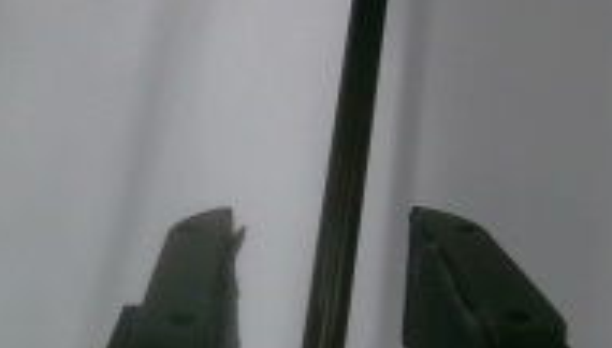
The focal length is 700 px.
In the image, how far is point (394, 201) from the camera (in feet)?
0.623

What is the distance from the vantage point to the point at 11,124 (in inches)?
7.44

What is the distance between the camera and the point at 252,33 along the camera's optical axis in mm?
201

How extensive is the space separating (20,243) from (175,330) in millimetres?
122

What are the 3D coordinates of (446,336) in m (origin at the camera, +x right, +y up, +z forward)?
(0.017, -0.020, 0.086)

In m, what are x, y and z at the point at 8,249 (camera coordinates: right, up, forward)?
(-0.079, -0.020, 0.179)

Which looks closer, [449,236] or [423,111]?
[449,236]

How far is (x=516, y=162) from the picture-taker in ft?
0.640

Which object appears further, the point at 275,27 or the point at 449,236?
the point at 275,27

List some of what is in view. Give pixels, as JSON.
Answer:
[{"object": "thin black rod", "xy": [346, 207]}]

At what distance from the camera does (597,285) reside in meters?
0.187

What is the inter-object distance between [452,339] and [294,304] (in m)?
0.100

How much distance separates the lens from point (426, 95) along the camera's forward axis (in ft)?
0.654

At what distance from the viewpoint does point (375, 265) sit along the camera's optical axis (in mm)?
184

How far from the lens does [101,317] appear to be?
176 mm

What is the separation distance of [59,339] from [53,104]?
65mm

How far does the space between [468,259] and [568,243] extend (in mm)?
110

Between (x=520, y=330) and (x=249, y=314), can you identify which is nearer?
(x=520, y=330)
